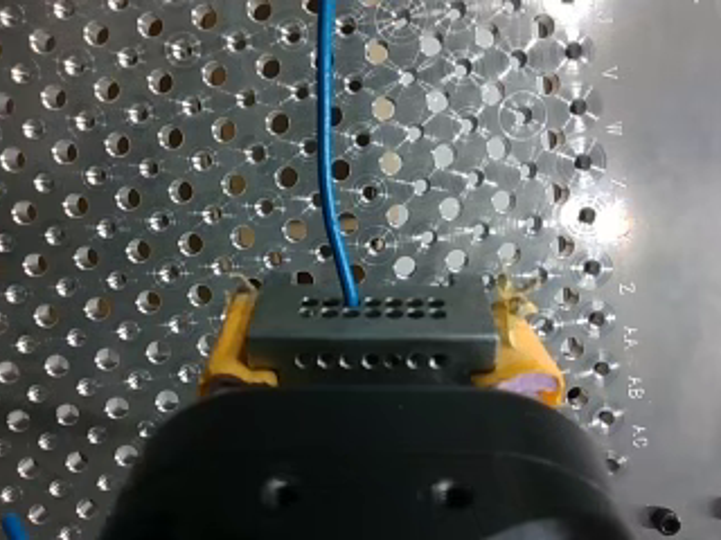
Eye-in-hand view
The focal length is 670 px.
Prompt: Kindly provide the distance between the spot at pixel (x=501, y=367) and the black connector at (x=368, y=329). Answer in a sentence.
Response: A straight line from the spot at pixel (x=501, y=367) to the black connector at (x=368, y=329) would be 1 in long.

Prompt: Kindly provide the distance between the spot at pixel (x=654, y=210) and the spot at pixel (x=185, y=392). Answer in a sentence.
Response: A straight line from the spot at pixel (x=654, y=210) to the spot at pixel (x=185, y=392) would be 8 in long.

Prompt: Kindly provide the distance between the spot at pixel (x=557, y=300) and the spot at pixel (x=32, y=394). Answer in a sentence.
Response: A straight line from the spot at pixel (x=557, y=300) to the spot at pixel (x=32, y=394) would be 8 in long.

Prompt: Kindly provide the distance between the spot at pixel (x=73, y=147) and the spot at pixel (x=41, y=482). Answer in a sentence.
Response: A straight line from the spot at pixel (x=73, y=147) to the spot at pixel (x=41, y=482) would be 5 in long.

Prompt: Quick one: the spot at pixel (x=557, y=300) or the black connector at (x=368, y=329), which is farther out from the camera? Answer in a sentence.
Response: Of the black connector at (x=368, y=329) and the spot at pixel (x=557, y=300), the more remote from the camera is the spot at pixel (x=557, y=300).

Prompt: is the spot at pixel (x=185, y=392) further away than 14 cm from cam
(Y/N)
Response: Y.

